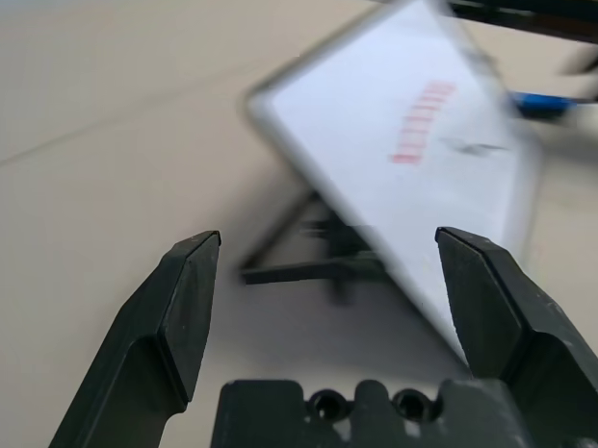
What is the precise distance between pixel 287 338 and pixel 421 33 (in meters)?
0.147

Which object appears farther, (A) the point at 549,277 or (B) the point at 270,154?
(B) the point at 270,154

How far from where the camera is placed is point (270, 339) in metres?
0.142

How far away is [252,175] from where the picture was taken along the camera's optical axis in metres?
0.211

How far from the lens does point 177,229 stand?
188 mm

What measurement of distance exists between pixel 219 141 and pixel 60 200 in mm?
97

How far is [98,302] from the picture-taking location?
0.565ft

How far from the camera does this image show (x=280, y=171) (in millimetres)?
213

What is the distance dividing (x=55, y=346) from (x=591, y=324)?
21.3cm

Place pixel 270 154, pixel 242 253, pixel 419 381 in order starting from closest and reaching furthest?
pixel 419 381
pixel 242 253
pixel 270 154

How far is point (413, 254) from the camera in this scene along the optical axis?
11.6cm

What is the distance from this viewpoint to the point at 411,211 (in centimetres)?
12.2

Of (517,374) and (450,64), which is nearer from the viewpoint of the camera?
(517,374)

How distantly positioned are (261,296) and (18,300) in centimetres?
11.8

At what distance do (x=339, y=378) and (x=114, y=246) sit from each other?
0.130 meters

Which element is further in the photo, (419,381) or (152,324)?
(419,381)

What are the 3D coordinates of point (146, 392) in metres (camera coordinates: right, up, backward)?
(-0.025, -0.027, -0.061)

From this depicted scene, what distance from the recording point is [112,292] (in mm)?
174

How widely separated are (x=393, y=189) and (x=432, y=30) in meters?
0.109

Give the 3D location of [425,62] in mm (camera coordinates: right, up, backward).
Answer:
(55, 70, -165)

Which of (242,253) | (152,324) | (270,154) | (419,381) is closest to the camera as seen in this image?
(152,324)

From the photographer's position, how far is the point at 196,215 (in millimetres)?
190

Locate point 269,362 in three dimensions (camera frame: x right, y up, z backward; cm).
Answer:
(-1.1, -5.0, -13.6)
